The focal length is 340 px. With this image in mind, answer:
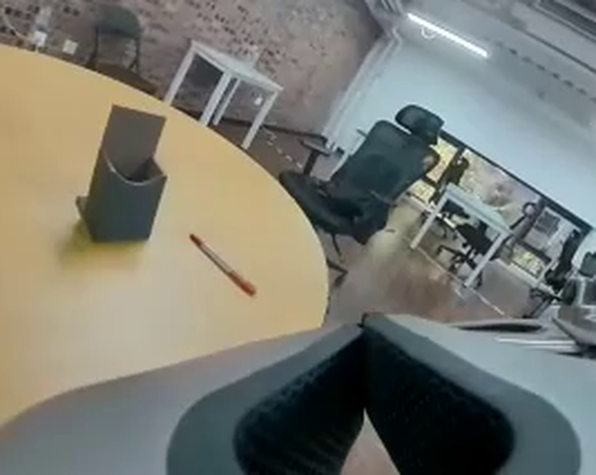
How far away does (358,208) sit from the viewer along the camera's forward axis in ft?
5.29

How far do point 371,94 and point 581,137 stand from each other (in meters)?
3.07

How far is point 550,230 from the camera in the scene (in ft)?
12.63

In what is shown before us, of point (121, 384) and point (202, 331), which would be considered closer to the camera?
point (121, 384)

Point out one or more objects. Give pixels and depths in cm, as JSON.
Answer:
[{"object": "pen holder", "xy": [123, 183], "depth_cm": 40.8}]

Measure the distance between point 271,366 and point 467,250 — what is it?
3.90 metres

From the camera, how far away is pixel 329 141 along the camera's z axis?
491.3 centimetres

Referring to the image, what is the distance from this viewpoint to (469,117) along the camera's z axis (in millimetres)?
3978

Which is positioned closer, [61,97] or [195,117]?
[61,97]

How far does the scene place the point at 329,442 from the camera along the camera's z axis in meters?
0.10

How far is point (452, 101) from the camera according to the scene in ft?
13.30

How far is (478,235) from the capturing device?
328.4cm

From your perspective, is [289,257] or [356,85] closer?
[289,257]

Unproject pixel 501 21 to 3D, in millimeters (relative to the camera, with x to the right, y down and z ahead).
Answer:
(2106, -2229, 2629)

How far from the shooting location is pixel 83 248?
1.328 ft

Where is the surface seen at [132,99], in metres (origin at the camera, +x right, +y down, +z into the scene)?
(-0.476, -0.365, 0.868)

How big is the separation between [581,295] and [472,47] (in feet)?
14.59

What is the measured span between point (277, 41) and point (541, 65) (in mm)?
3358
